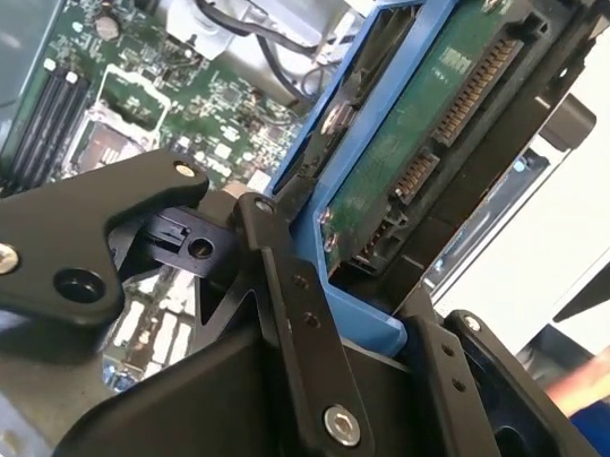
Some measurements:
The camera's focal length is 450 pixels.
Query: Estimate the distance between the camera and the surface at [447, 76]. Roughly is fine.
Result: 0.11 meters
Query: Based on this photo, what's the distance between the surface at [447, 76] and the surface at [586, 88]? Roughly is fine.
Result: 0.50 meters
Query: Which object, the surface at [586, 88] or the surface at [113, 315], has more distance to the camera?
Result: The surface at [586, 88]
Query: Tell me the distance from the camera to the surface at [495, 77]. Roughly is fine.
Result: 0.10 meters
Query: Does the surface at [84, 231] appear deeper in the image than the surface at [540, 118]?
Result: No
Query: the depth at the surface at [31, 359]? Roughly is fine.
Result: 0.07 meters
Query: Distance from the surface at [113, 315] to the surface at [540, 118]? Roughly is fine.
Result: 0.10 meters
